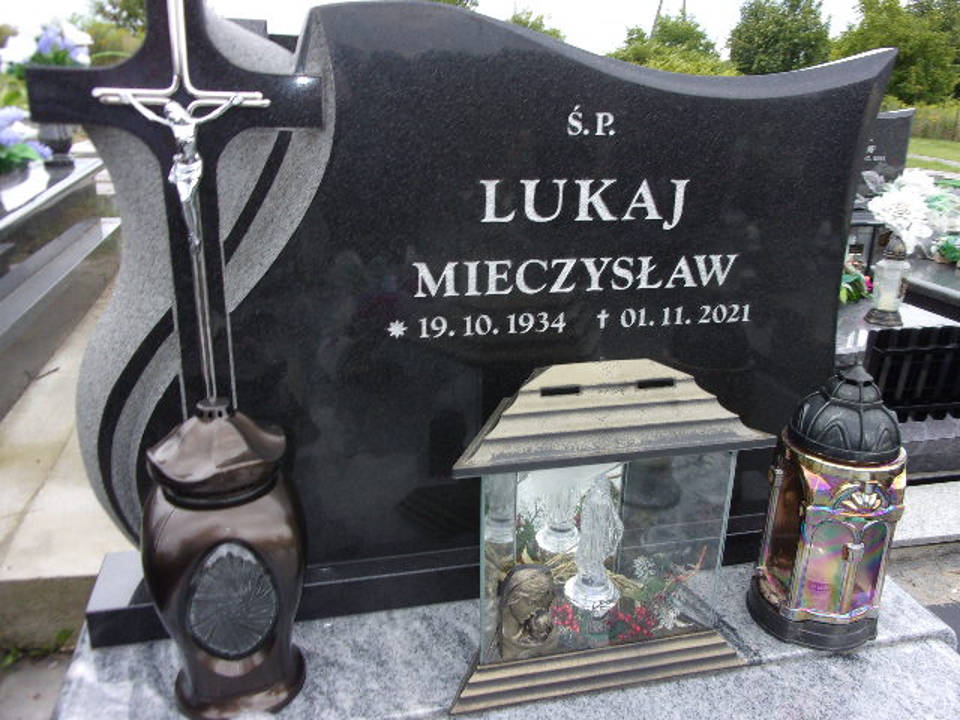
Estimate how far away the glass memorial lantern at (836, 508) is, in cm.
90.6
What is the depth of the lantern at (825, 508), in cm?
90.6
